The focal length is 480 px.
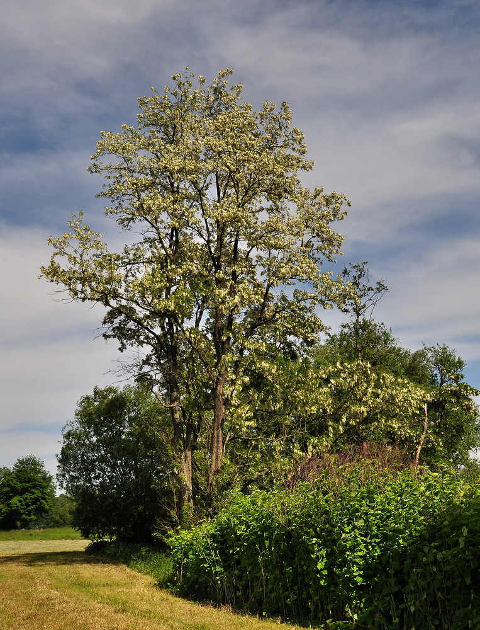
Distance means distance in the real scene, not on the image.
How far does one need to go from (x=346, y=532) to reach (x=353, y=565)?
52 centimetres

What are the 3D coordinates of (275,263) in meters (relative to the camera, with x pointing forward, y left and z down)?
(18.80, -1.37, -2.00)

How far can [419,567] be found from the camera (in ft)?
21.0

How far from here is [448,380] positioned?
37.9m

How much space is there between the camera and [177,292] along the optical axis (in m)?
17.9

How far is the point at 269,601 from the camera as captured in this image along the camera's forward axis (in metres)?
9.18

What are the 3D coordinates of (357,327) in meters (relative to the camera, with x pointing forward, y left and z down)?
(25.91, -6.28, 0.69)

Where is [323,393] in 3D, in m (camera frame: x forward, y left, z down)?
(19.36, -3.36, 3.14)

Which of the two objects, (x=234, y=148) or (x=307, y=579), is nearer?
(x=307, y=579)

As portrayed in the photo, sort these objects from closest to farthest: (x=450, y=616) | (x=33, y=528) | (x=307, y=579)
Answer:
1. (x=450, y=616)
2. (x=307, y=579)
3. (x=33, y=528)

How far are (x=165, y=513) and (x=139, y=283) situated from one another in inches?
450

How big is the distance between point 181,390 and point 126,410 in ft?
23.4

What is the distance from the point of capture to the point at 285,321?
1989 cm

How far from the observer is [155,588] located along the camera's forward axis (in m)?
12.5

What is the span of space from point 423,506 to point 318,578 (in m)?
2.28

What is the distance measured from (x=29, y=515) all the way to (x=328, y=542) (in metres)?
69.0

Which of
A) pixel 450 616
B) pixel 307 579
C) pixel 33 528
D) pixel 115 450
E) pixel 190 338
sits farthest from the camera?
pixel 33 528

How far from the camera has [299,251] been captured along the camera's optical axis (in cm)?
1941

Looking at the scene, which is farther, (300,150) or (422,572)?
(300,150)

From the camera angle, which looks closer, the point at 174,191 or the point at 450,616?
the point at 450,616

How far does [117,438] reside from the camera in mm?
24797

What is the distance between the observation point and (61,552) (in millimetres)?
24844

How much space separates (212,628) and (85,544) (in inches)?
1201
